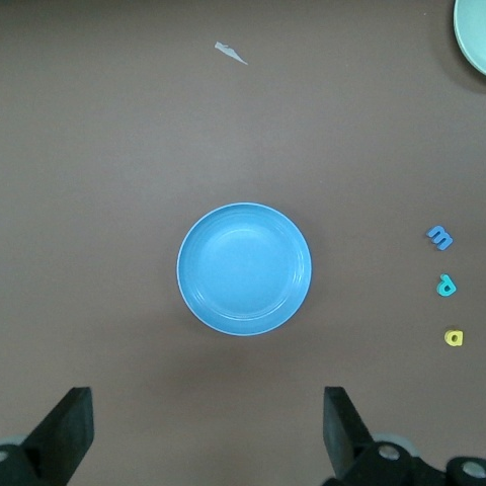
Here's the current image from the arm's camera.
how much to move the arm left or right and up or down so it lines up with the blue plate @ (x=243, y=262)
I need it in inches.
0.9 inches right; 0.1 inches up
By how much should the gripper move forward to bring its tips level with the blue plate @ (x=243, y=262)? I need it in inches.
16.9 inches
